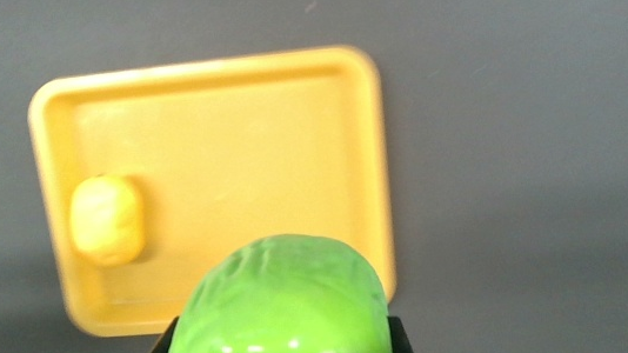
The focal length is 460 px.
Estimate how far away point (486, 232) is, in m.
0.464
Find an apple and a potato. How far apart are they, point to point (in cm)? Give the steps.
Apple: pixel (275, 333), depth ≈ 12.1 cm
Potato: pixel (108, 219), depth ≈ 41.9 cm
Gap across the image ≈ 17.5 cm
Depth gap = 41.9 - 12.1 = 29.8 cm
Distance = √(gap across the image² + depth gap²) = √(17.5² + 29.8²) = 34.6 cm
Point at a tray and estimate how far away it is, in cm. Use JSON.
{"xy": [246, 147], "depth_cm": 45.9}
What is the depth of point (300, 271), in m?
0.143
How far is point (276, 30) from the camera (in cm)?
43.8
